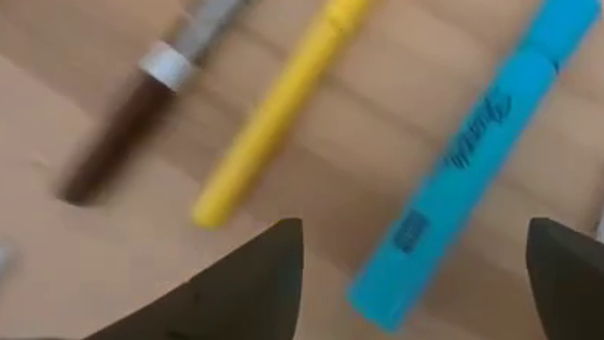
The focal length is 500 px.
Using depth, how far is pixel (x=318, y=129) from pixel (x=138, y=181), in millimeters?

60 millimeters

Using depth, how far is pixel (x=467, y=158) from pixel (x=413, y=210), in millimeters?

22 millimeters

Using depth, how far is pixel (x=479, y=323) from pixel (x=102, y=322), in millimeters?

117 millimeters

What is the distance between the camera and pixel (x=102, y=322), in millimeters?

167 millimeters

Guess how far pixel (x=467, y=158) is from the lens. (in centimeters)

14.0 centimeters

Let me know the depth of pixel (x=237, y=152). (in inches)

6.3 inches

